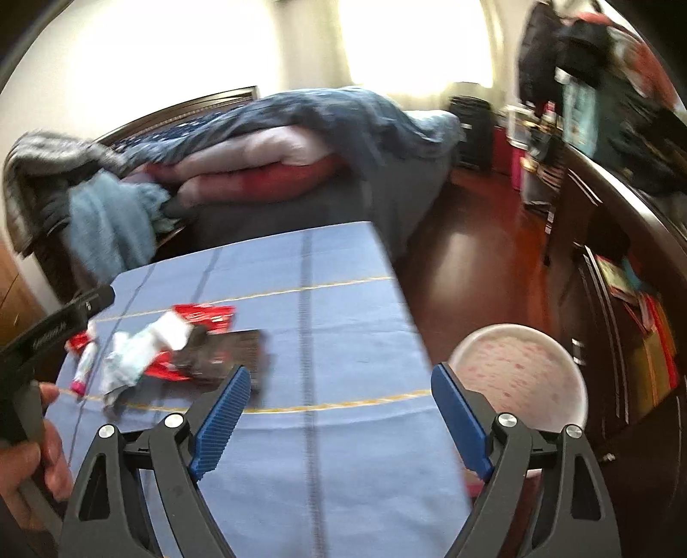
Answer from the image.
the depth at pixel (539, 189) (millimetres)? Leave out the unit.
1347
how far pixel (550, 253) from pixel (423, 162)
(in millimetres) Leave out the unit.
770
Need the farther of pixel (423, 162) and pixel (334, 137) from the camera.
pixel (423, 162)
